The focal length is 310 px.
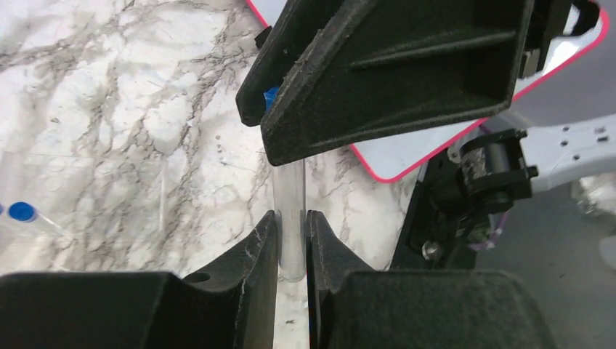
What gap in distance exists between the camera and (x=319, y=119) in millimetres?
96

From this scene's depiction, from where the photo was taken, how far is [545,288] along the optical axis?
49.4 centimetres

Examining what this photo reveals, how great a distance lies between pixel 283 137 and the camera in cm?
9.4

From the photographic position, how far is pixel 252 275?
0.07 m

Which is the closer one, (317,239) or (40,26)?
(317,239)

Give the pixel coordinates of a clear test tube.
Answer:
(291,196)

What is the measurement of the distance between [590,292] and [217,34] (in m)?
0.73

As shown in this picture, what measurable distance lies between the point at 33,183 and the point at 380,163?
0.38 metres

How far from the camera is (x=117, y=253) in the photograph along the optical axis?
30.4cm

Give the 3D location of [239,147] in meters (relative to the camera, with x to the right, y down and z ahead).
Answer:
(-0.089, -0.038, 0.393)

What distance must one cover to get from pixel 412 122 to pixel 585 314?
62.3 centimetres

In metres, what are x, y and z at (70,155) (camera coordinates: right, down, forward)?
(-0.248, -0.024, 0.321)

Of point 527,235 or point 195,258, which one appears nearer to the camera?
point 195,258

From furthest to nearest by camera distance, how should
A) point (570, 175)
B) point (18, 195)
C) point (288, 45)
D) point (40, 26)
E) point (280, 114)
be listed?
1. point (40, 26)
2. point (570, 175)
3. point (18, 195)
4. point (288, 45)
5. point (280, 114)

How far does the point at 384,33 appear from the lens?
90 millimetres

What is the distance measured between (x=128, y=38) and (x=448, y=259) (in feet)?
1.69

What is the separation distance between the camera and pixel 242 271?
0.08 meters

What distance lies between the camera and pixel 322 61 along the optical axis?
0.284ft
